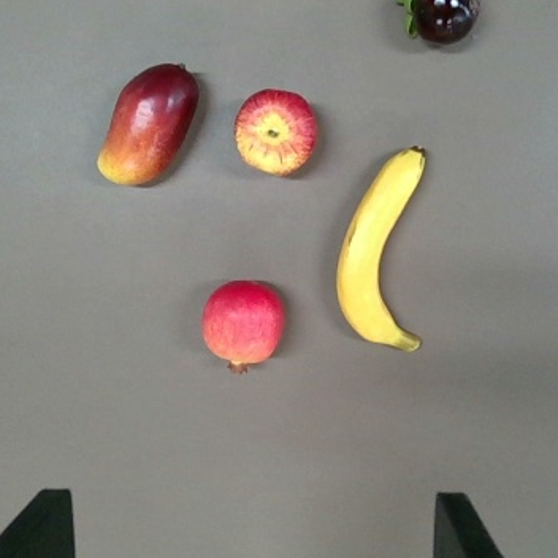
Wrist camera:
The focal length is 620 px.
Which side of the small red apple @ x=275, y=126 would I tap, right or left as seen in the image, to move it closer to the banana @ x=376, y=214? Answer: left
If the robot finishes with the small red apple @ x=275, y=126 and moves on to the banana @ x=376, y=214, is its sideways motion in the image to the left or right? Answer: right
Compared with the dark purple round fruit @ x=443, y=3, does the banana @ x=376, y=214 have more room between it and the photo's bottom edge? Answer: no
